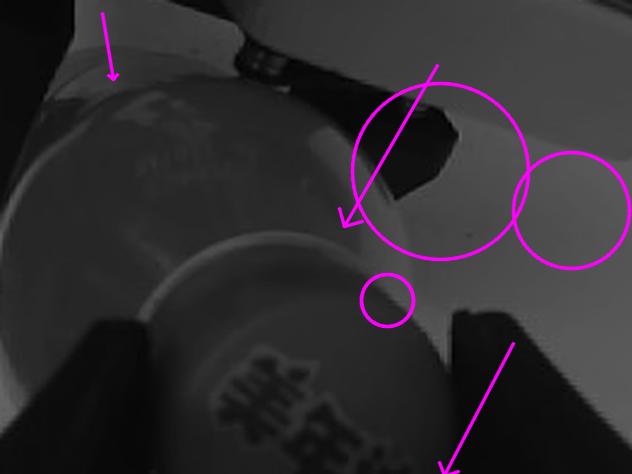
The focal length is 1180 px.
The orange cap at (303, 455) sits 11.2cm from the camera.
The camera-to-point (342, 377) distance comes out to 11.1cm.
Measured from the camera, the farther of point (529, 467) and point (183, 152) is point (183, 152).
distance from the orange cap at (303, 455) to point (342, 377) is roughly 0.8cm
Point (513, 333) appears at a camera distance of 11.0cm.
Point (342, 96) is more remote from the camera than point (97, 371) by 12.0cm.
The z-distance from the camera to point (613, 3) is 14.7cm.
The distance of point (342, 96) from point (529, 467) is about 14.1cm.
